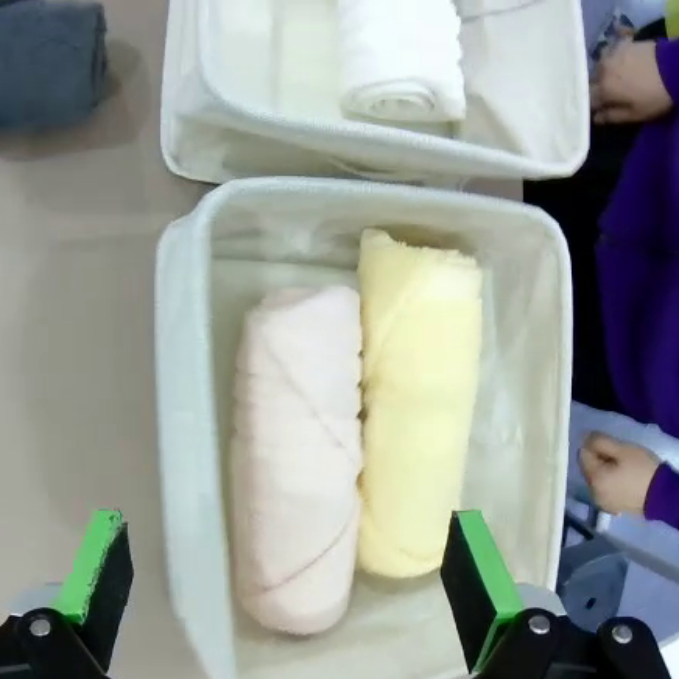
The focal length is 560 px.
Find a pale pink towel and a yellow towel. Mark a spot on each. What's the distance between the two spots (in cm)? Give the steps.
Pale pink towel: pixel (295, 452), depth ~ 32.0 cm
Yellow towel: pixel (418, 397), depth ~ 32.6 cm
Offset across the image ~ 7.9 cm
Depth offset = 32.6 - 32.0 = 0.6 cm
Total distance = sqrt(offset across the image**2 + depth offset**2) = sqrt(7.9**2 + 0.6**2) = 7.9 cm
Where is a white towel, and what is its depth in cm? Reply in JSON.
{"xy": [399, 59], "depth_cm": 29.4}
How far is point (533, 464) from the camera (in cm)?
33.7
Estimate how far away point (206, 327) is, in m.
0.237
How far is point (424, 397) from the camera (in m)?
0.325
